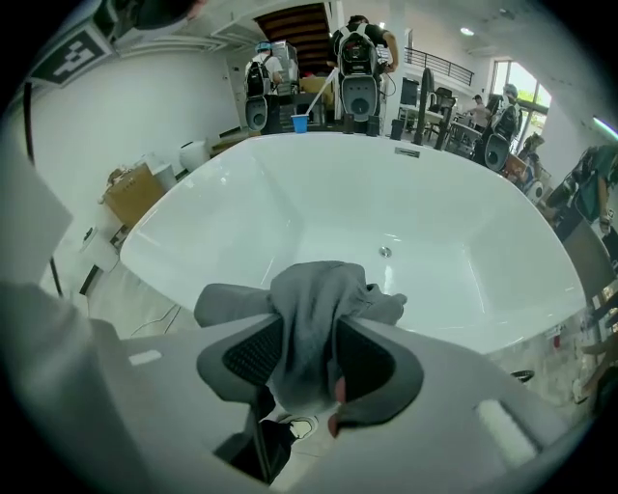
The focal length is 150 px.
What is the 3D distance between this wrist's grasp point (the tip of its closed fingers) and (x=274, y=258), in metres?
0.58

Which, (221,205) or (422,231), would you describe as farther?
(422,231)

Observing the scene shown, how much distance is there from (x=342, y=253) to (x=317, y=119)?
257.9cm

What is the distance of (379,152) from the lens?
0.50m

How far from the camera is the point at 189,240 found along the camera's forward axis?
35.7cm

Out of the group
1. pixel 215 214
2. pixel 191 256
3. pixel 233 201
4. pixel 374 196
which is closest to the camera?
pixel 191 256

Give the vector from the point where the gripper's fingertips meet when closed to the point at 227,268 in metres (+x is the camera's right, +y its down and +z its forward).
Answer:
(-0.291, 0.034, 0.360)

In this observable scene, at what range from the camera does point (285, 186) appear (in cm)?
67.0

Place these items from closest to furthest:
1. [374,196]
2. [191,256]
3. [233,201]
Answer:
[191,256] < [233,201] < [374,196]

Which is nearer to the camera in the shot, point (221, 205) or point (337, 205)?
point (221, 205)

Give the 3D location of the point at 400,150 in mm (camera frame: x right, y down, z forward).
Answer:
(354, -377, 468)

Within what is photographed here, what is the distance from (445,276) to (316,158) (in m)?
0.82

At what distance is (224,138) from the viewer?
2.61 metres

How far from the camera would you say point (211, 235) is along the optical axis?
16.72 inches

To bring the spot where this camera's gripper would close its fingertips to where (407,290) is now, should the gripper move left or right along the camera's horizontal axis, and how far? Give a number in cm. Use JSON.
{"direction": "right", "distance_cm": 42.3}

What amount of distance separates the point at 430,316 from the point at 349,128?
0.85 m

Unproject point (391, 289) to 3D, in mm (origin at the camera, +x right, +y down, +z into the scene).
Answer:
(340, 196, 559)

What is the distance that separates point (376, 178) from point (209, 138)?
3826 mm

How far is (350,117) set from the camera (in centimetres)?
46.4

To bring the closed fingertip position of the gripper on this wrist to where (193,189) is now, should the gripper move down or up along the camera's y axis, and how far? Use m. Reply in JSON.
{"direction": "up", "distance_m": 0.225}

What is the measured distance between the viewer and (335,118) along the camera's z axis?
2091 millimetres

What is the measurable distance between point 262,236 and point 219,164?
34.2 centimetres

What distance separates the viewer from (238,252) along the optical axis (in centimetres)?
51.2

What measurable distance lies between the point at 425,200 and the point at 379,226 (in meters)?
0.26

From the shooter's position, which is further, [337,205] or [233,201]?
[337,205]

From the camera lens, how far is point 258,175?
24.22 inches

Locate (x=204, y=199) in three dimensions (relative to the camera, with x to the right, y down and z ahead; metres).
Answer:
(-0.352, -0.147, 0.401)
